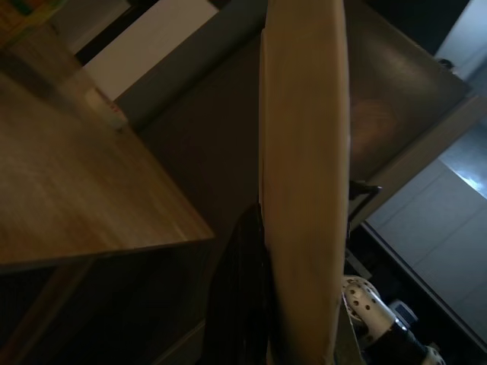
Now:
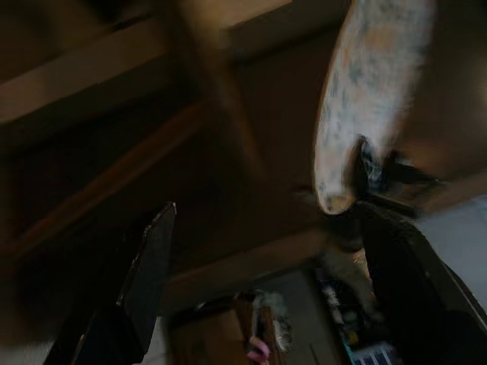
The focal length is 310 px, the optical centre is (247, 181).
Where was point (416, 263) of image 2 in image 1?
on the gripper
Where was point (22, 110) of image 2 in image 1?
out of view
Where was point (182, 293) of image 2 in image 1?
out of view
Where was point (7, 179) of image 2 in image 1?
out of view
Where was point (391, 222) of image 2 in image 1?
on the gripper
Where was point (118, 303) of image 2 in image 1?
on the gripper
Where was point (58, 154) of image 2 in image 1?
out of view
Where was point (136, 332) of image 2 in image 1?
on the gripper
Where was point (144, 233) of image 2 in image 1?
on the gripper
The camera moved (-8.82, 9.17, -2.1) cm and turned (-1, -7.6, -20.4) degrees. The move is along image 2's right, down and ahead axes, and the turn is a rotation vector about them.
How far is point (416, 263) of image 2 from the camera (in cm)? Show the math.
Same point in image 1: it moves with the camera, so can't triangulate
Depth by eye ≈ 7.5 cm
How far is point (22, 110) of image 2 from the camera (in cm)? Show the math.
Same point in image 1: out of view, so can't triangulate
Depth by eye ≈ 89.3 cm
